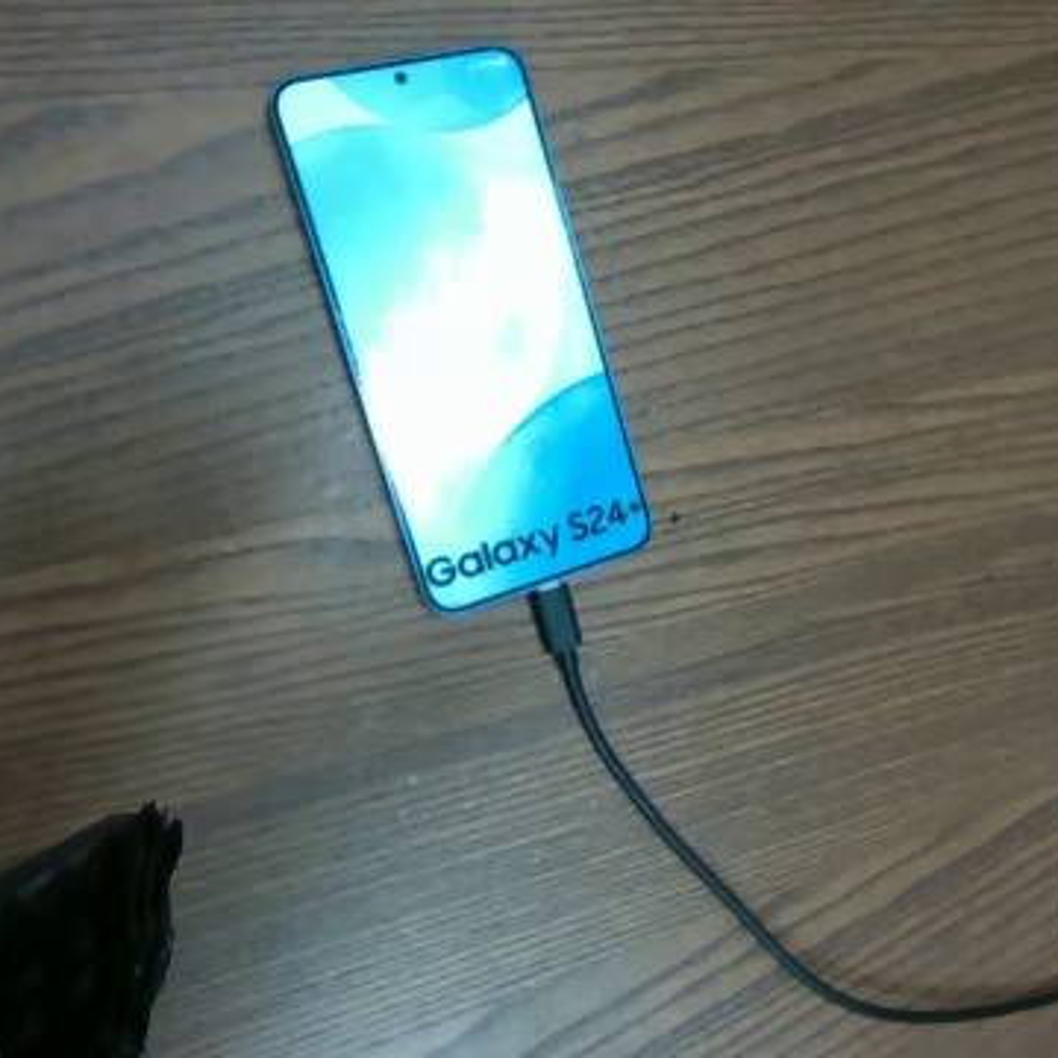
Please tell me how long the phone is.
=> Around 0.156 meters.
